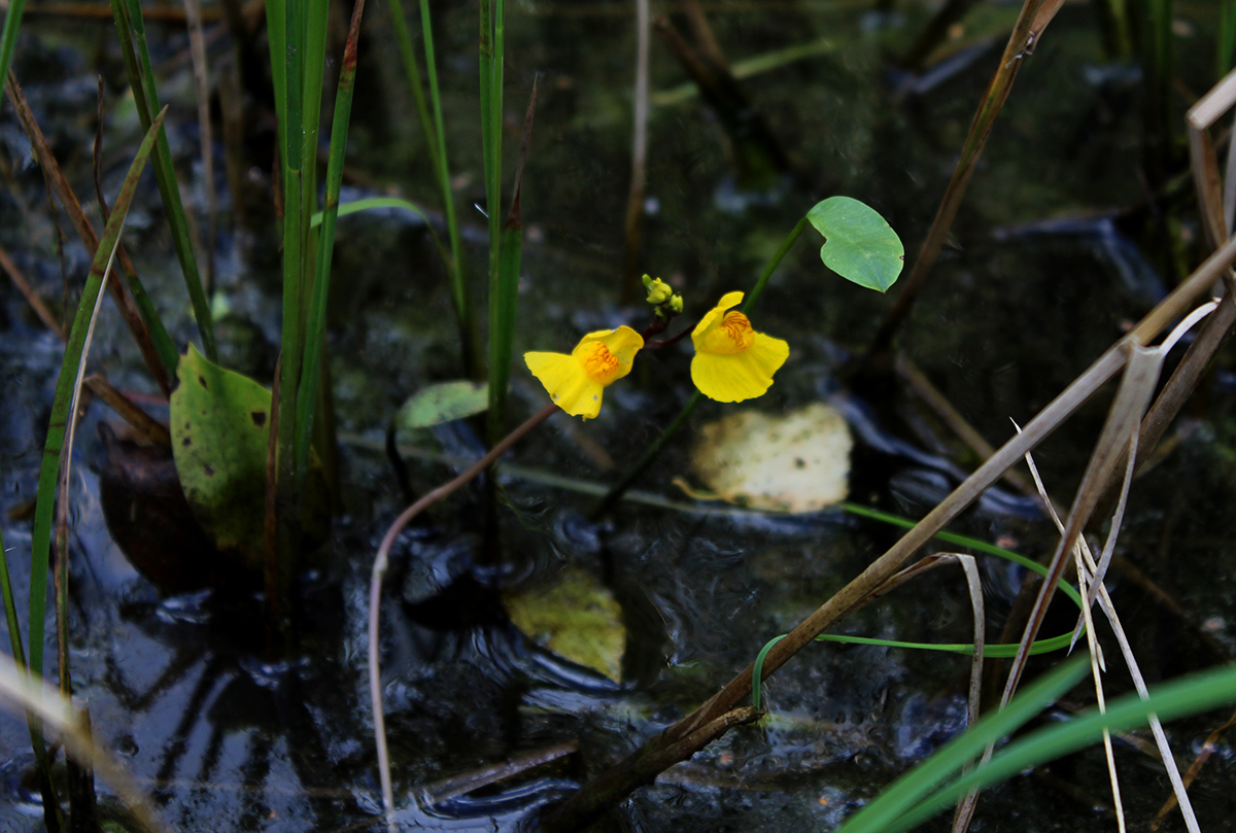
Measured across, the green leaf located at x=230, y=458 comes to 22 mm.
The longest measurement of the green leaf located at x=230, y=458 is around 38 mm.
In real life, the floating yellow leaf located at x=777, y=458 is about 32 mm long.
The length of the yellow flower located at x=586, y=369 is about 16 mm.
Edge to edge, the floating yellow leaf located at x=777, y=458 spans 19 mm.
The nearer to the camera, of the floating yellow leaf located at x=777, y=458 and the yellow flower located at x=586, y=369, is the yellow flower.
